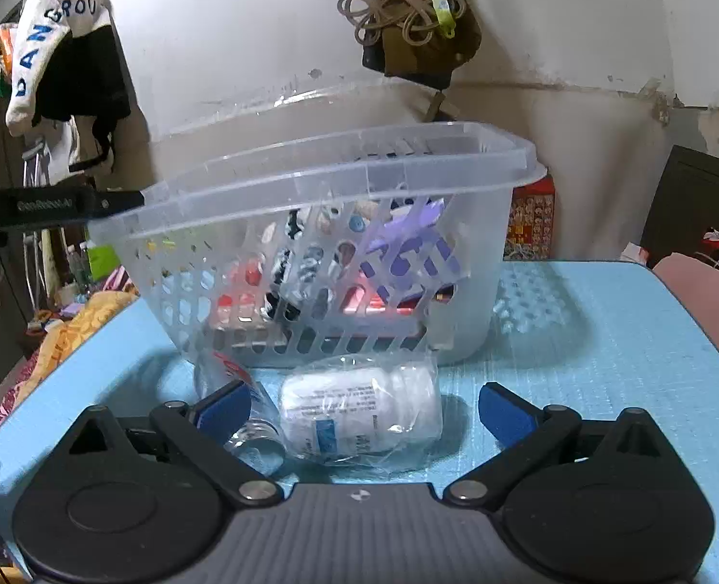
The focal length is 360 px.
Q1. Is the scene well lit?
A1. Yes, the scene is fairly bright, with soft shadows on the blue surface.

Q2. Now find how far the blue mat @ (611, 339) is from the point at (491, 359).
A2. Best guess: 0.095 meters.

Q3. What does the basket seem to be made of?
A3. Translucent plastic

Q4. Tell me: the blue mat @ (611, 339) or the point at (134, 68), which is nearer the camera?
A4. the blue mat @ (611, 339)

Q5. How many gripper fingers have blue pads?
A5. Two gripper fingers have blue pads.

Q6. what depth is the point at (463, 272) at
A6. Estimated at 0.182 meters.

